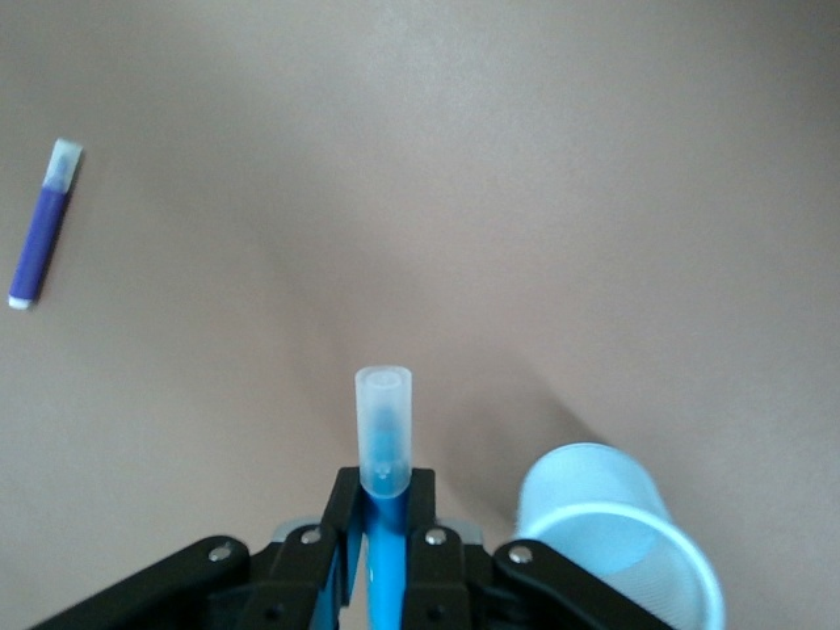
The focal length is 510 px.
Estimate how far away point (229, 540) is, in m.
0.115
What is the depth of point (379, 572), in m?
0.156
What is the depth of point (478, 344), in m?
0.315
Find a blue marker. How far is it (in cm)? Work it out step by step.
Location: (62, 164)
Edge pixels: (19, 308), (70, 142)
Apparent size = √((70 − 19)² + (308 − 142)²) = 174 px
Actual size ≈ 13.2 cm
Distance from the camera = focal length × actual size / apparent size = 510 × 13.2 / 174 = 38.7 cm
